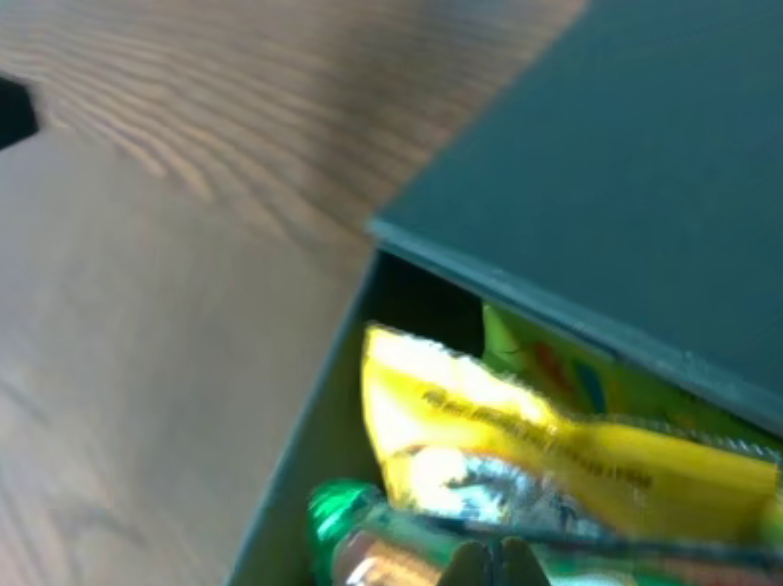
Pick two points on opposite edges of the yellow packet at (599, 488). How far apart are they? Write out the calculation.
Physical size: about 10.1 cm
Endpoints: (364, 406), (743, 538)
Apparent size = sqrt((743 - 364)^2 + (538 - 406)^2) = 401 px
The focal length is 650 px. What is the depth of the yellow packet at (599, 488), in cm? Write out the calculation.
Distance = focal length * physical size / apparent size = 650 * 10.1 / 401 = 16.4 cm
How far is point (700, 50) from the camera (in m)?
0.172
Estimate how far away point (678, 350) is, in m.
0.122
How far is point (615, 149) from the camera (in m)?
0.158
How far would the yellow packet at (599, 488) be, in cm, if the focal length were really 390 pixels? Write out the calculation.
Distance = focal length * physical size / apparent size = 390 * 10.1 / 401 = 9.8 cm
